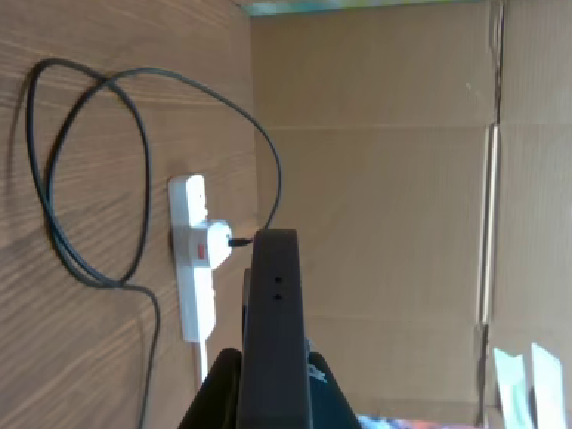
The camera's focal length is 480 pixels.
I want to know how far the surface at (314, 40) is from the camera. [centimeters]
That's 87.3 centimeters.
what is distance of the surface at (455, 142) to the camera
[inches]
It's roughly 34.2 inches from the lens.
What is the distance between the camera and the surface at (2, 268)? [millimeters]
Roughly 310 millimeters from the viewpoint.
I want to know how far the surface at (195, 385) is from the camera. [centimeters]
That's 64.3 centimeters.
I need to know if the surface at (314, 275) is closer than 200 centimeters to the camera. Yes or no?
yes
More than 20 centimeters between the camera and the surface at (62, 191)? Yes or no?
yes
